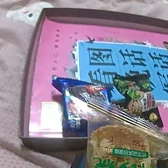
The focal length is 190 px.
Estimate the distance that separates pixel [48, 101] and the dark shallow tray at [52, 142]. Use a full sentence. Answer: Measured point to point, pixel [48, 101] and the dark shallow tray at [52, 142] are 6 centimetres apart.
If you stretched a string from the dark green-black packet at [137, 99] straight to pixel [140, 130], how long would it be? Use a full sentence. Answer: The distance of the dark green-black packet at [137, 99] from pixel [140, 130] is about 9 centimetres.
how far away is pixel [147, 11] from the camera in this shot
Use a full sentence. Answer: The distance between the camera and pixel [147, 11] comes out to 37 centimetres.
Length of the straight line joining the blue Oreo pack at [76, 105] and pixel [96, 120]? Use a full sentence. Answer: Going straight from the blue Oreo pack at [76, 105] to pixel [96, 120] covers 7 centimetres.
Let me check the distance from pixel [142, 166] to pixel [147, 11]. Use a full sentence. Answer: A straight line from pixel [142, 166] to pixel [147, 11] would be 36 centimetres long.
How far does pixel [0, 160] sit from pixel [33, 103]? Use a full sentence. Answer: The direct distance between pixel [33, 103] and pixel [0, 160] works out to 8 centimetres.
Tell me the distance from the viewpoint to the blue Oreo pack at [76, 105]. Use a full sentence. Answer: Looking through the camera, the blue Oreo pack at [76, 105] is about 18 centimetres away.
